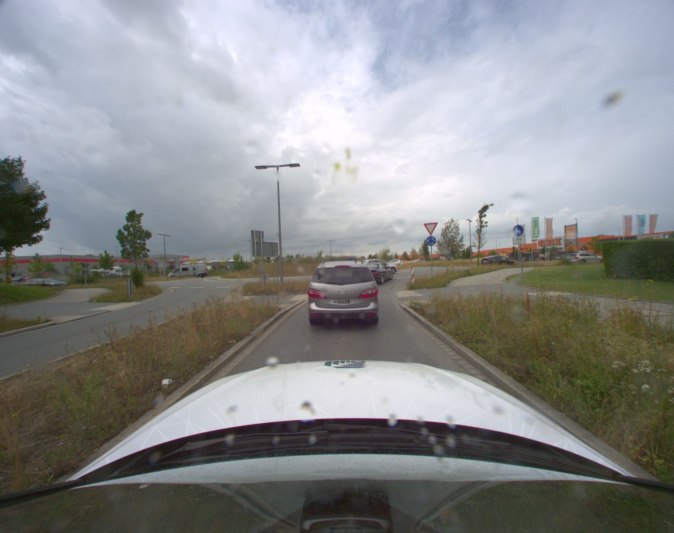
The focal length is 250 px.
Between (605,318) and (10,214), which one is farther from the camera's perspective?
(10,214)

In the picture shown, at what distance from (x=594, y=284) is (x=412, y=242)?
8.12 meters

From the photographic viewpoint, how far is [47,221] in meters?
14.1

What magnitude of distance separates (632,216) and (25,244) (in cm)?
9041

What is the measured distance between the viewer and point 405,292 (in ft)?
39.4

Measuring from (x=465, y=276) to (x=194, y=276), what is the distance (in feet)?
133

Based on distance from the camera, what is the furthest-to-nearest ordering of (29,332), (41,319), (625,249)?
(625,249)
(41,319)
(29,332)

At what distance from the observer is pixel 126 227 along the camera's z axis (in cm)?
1902

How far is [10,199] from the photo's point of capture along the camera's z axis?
40.5 ft

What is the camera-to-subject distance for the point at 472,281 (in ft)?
47.4

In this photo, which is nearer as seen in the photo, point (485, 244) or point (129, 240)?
point (129, 240)

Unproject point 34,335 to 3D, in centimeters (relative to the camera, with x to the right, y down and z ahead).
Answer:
(-847, 191, 696)

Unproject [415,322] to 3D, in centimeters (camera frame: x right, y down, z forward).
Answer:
(185, 143, 636)

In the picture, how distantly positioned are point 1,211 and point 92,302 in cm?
576

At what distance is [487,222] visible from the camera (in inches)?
898

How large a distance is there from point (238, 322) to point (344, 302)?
7.44 ft

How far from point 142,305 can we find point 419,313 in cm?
1236

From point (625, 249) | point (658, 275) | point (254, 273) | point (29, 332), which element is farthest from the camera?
point (254, 273)

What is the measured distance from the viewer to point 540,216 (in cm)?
5153

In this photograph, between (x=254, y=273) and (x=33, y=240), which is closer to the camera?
(x=33, y=240)

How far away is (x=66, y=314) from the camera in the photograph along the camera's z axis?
9790 millimetres

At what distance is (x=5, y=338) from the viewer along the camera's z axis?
6.63 m

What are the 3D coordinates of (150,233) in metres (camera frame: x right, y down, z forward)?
(-15.31, -2.53, 20.17)
